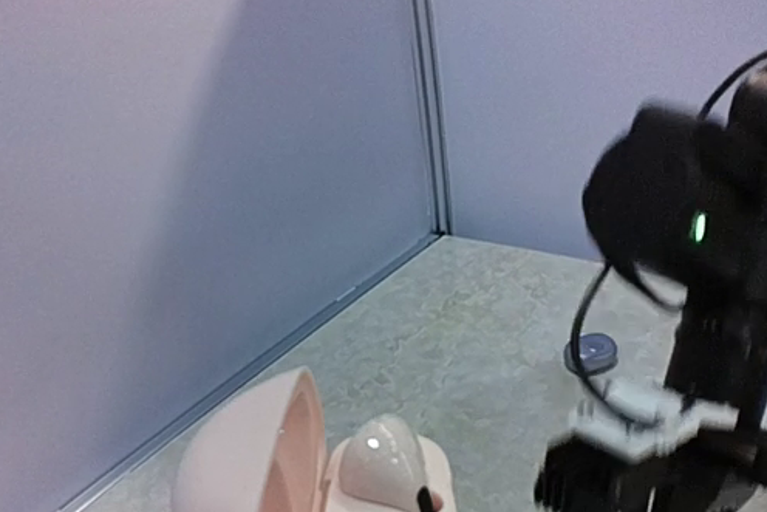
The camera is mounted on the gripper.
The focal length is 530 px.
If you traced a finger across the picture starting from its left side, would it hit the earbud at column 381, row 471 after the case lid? yes
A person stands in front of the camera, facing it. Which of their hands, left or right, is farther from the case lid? left
